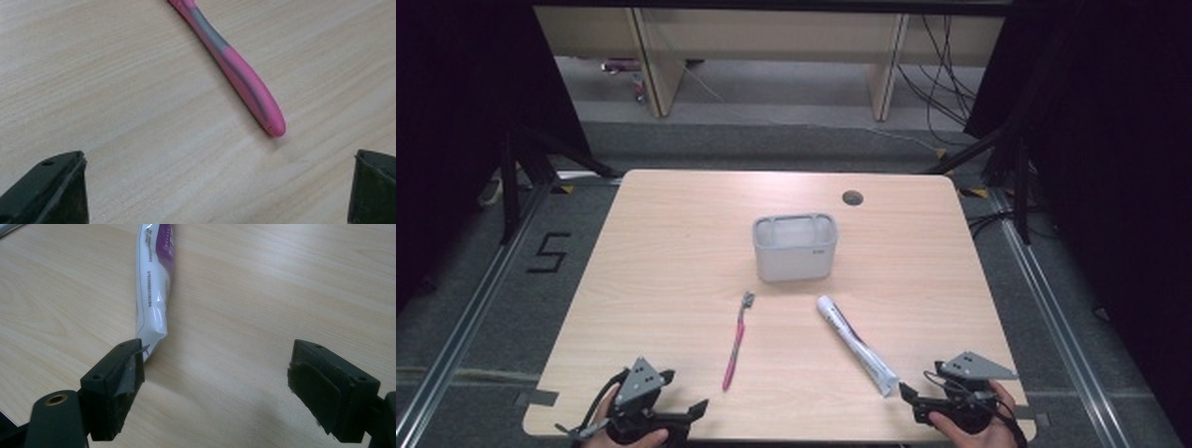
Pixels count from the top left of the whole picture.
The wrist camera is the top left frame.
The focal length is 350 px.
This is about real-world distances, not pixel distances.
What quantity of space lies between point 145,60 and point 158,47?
0.011 m

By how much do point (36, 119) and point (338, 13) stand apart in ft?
0.572

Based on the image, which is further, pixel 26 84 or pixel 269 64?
pixel 269 64

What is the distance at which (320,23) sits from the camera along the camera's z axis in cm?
20.5

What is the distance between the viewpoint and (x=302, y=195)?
13.7 cm

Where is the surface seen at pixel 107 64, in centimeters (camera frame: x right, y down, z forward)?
(-4.2, -2.2, 16.5)

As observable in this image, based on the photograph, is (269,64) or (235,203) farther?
(269,64)

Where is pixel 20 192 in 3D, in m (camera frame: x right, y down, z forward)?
(-0.037, 0.017, 0.071)

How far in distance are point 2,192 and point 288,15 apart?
0.168 meters

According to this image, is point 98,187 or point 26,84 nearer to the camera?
point 98,187

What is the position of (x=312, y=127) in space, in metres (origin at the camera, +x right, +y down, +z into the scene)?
(0.051, 0.007, 0.158)

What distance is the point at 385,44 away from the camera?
0.202 m

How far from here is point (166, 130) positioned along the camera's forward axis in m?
0.147

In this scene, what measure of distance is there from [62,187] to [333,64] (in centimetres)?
15.3

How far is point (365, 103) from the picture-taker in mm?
172

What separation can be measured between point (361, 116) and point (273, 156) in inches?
2.06

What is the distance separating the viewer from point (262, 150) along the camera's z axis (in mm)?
147

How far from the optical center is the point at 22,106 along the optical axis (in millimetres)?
144

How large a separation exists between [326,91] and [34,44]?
140mm

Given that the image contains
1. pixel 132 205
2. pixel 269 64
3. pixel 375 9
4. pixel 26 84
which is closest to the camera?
pixel 132 205

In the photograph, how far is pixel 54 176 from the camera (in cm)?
7.8

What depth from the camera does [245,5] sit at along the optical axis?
205 millimetres

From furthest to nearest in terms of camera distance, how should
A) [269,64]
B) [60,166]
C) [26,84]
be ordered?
[269,64] → [26,84] → [60,166]
